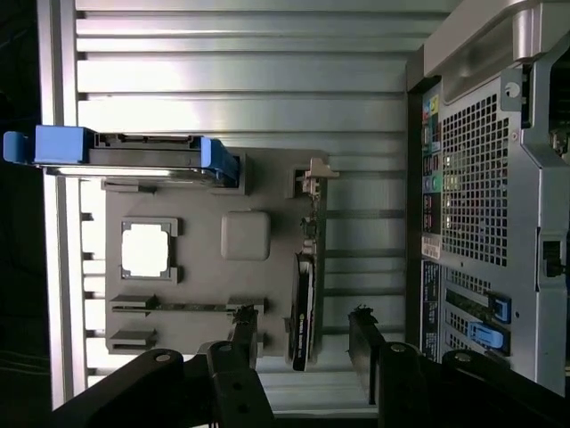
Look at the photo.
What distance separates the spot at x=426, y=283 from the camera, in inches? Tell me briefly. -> Estimated at 13.5 inches.
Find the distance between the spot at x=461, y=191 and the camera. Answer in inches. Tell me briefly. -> 10.5 inches.
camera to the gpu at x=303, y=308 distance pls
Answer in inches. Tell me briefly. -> Close to 10.9 inches.
